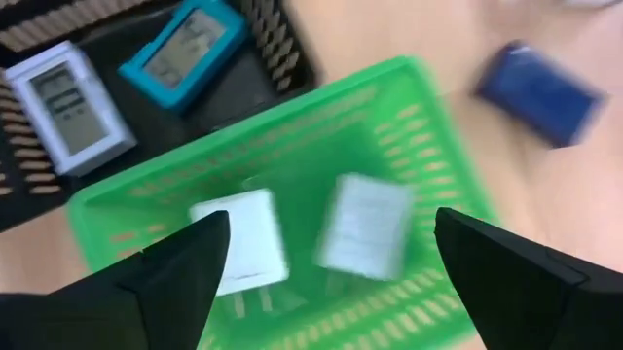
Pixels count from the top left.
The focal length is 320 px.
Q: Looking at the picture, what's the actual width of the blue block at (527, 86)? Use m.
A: 0.036
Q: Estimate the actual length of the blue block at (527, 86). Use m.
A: 0.061
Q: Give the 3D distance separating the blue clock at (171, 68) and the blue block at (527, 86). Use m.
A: 0.198
